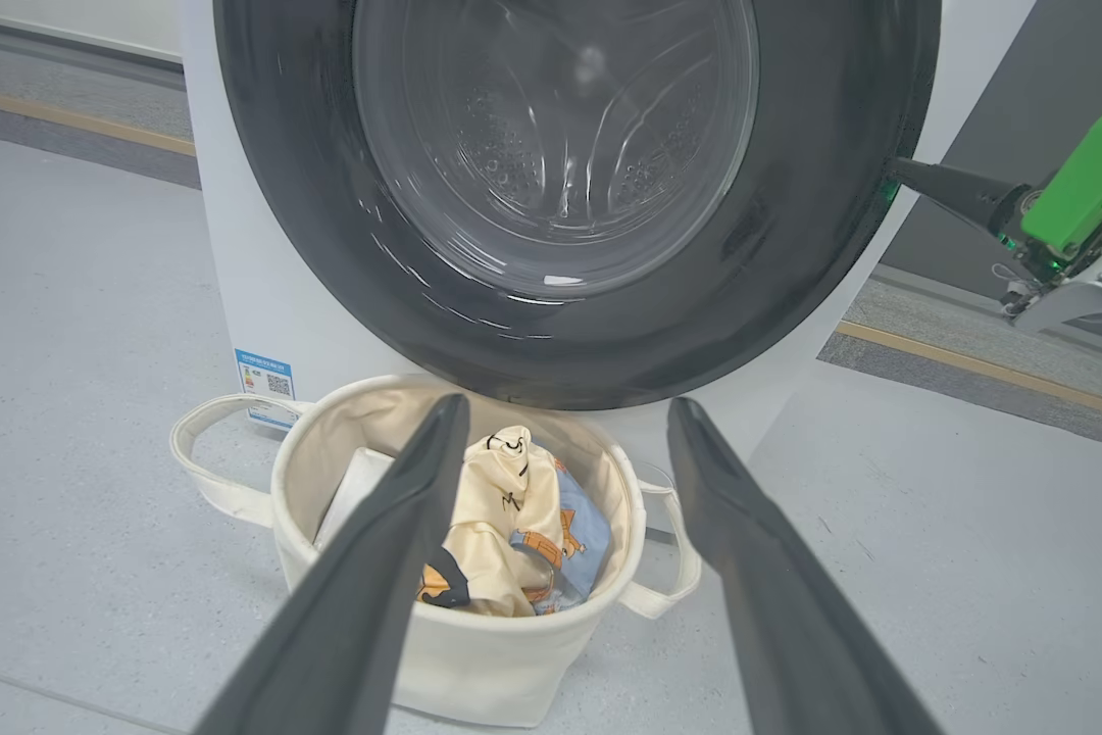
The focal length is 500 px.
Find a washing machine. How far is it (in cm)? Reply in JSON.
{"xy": [557, 205], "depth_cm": 46.3}
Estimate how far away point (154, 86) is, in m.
1.170
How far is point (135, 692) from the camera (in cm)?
40.9
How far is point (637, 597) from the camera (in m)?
0.396
